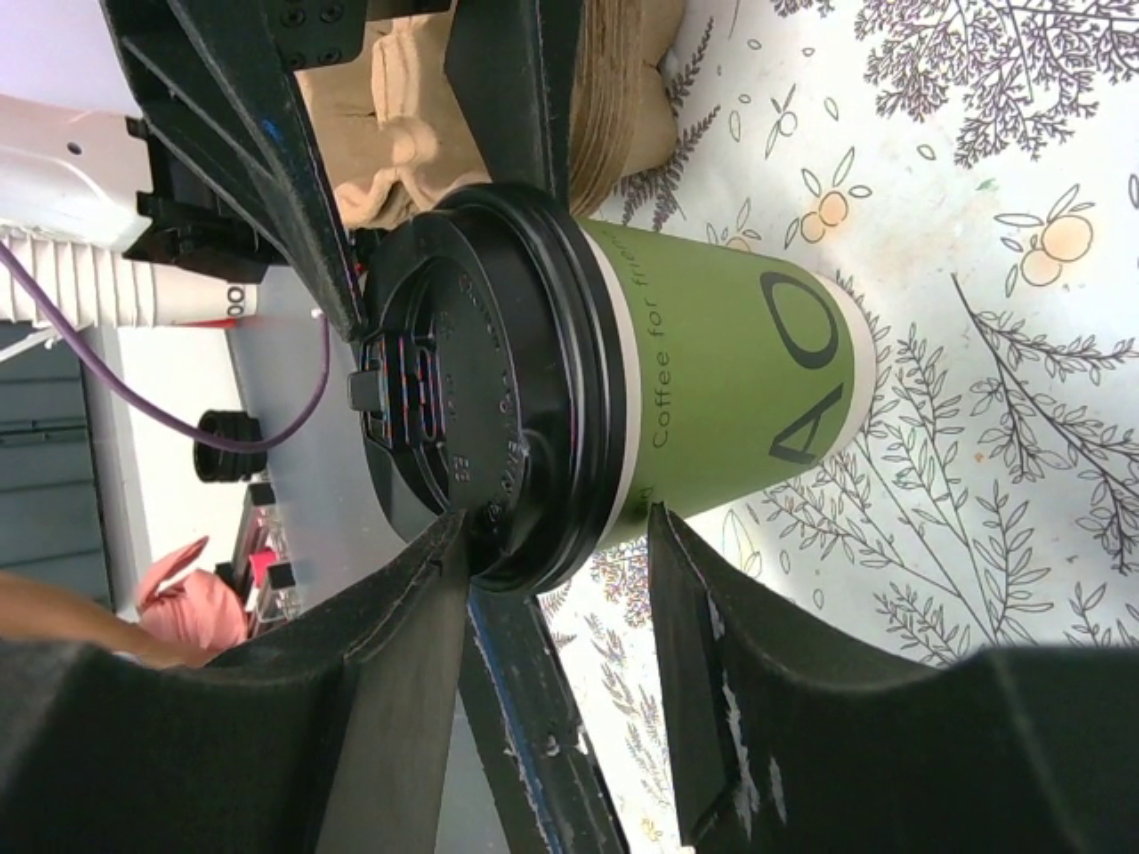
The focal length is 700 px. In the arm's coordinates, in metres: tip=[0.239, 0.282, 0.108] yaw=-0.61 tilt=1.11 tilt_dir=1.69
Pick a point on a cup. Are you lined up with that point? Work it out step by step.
Cup: at (710, 394)
Spot straight below the gripper: (762, 485)
Gap right in the picture ≈ 0.016 m, after correcting for the viewing angle (in raw pixels, the point is left of the landing spot)
Gap up in the picture ≈ 0.028 m
Picture right, in the arm's axes = (cos(yaw), sin(yaw)) = (cos(-0.61), sin(-0.61)) = (0.820, -0.573)
Picture up, in the arm's axes = (-sin(yaw), cos(yaw)) = (0.573, 0.820)
Move = gap right * picture right + gap up * picture up = 0.016 * (0.820, -0.573) + 0.028 * (0.573, 0.820) = (0.029, 0.014) m
Target = tip + move = (0.239, 0.282) + (0.029, 0.014) = (0.268, 0.296) m
Distance to move = sqrt(0.029^2 + 0.014^2) = 0.032 m
Lined up (within 0.02 m)? 0.032 >= 0.02, so no
